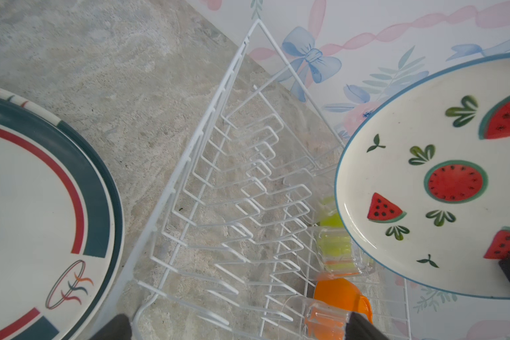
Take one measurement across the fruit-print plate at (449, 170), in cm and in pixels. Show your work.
Actual size ≈ 20.2 cm
Edge pixels: (447, 69), (447, 290)
Size in pixels = 290 - 69 = 221 px
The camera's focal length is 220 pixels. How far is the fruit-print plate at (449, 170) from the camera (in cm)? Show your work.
Distance from the camera = focal length · actual size / size in pixels = 220 · 20.2 / 221 = 20.1 cm
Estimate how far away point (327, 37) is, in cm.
41.4
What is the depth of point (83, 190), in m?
0.187
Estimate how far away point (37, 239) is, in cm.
16.8
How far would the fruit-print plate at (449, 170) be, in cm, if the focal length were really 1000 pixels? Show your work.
Distance from the camera = focal length · actual size / size in pixels = 1000 · 20.2 / 221 = 91.4 cm
